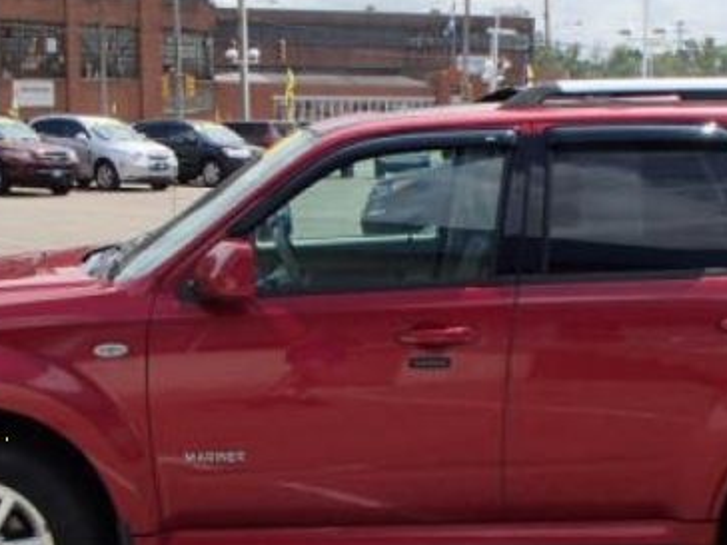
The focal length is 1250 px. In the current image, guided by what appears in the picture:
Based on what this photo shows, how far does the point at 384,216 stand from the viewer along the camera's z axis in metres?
4.21

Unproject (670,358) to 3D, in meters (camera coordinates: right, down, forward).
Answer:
(0.96, 0.27, 3.91)

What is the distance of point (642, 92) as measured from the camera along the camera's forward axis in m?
4.52

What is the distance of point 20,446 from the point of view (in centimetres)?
397

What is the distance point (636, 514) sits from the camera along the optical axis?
4.04 metres

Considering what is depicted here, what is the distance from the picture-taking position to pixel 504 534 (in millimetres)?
4009

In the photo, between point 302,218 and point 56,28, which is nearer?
point 302,218

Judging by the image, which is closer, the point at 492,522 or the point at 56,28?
the point at 492,522

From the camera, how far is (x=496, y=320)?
3.92 meters

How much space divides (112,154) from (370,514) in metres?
27.5

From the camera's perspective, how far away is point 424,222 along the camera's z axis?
414 centimetres

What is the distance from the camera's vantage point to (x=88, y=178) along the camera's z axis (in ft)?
101

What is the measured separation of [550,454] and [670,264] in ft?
2.37

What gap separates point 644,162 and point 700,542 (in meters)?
1.26

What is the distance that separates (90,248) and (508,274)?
209 cm

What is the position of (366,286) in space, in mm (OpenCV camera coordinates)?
(10, 46, 3998)

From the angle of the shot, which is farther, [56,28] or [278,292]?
[56,28]

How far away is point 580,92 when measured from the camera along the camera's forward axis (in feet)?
14.5

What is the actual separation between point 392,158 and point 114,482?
54.2 inches

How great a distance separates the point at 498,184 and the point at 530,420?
779 millimetres

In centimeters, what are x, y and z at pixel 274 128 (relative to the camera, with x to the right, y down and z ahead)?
(-262, -423, 3732)
